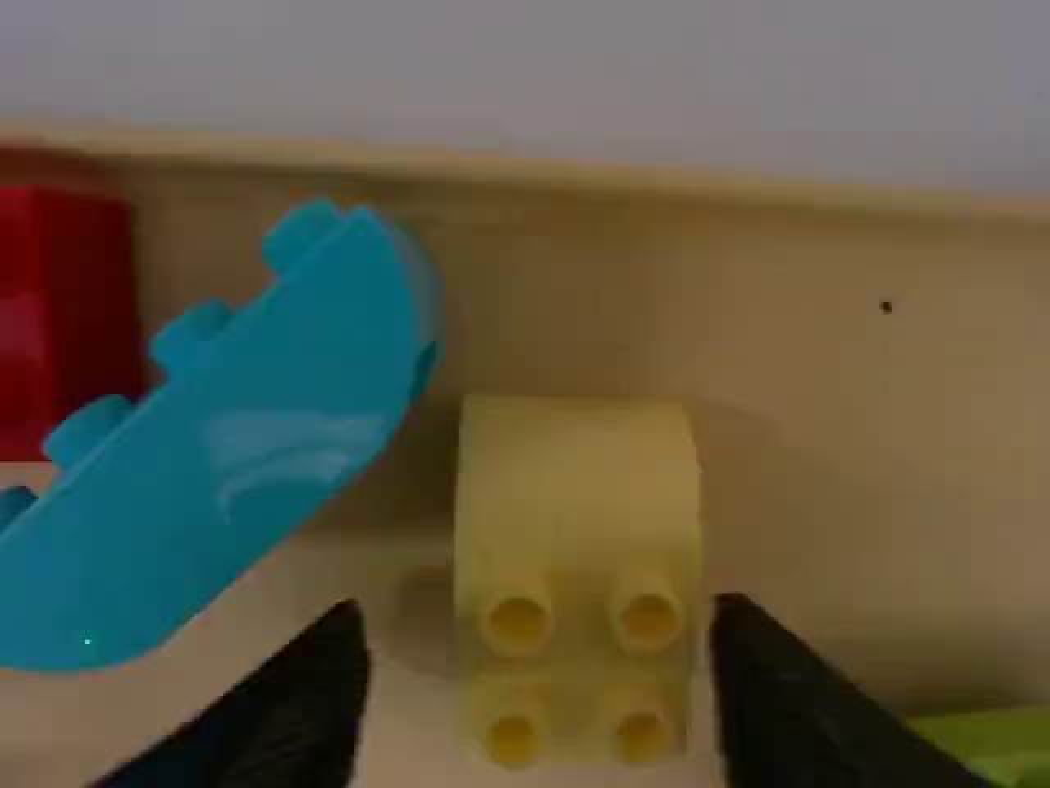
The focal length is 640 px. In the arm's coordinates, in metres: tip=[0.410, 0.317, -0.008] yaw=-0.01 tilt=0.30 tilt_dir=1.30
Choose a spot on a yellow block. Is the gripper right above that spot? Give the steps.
Yellow block: pixel (578, 494)
Going straight down, the gripper lands at: (542, 632)
Gap right in the picture ≈ 0.004 m
Gap up in the picture ≈ 0.024 m
Picture right, in the arm's axes = (cos(yaw), sin(yaw)) = (cos(-0.01), sin(-0.01)) = (1.000, -0.010)
Picture up, in the arm's axes = (-sin(yaw), cos(yaw)) = (0.010, 1.000)
Move = gap right * picture right + gap up * picture up = 0.004 * (1.000, -0.010) + 0.024 * (0.010, 1.000) = (0.004, 0.024) m
Goal = tip + move = (0.410, 0.317) + (0.004, 0.024) = (0.414, 0.341) m
Length of the move = sqrt(0.004^2 + 0.024^2) = 0.024 m
Lined up (within 0.02 m)? 0.024 >= 0.02, so no
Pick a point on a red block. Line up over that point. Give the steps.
Red block: pixel (66, 314)
Going straight down, the gripper lands at: (542, 632)
Gap right in the picture ≈ -0.057 m
Gap up in the picture ≈ 0.047 m
Picture right, in the arm's axes = (cos(yaw), sin(yaw)) = (cos(-0.01), sin(-0.01)) = (1.000, -0.010)
Picture up, in the arm's axes = (-sin(yaw), cos(yaw)) = (0.010, 1.000)
Move = gap right * picture right + gap up * picture up = -0.057 * (1.000, -0.010) + 0.047 * (0.010, 1.000) = (-0.057, 0.048) m
Goal = tip + move = (0.410, 0.317) + (-0.057, 0.048) = (0.353, 0.365) m
Length of the move = sqrt((-0.057)^2 + 0.048^2) = 0.075 m
Already lined up (within 0.02 m)? 0.075 >= 0.02, so no
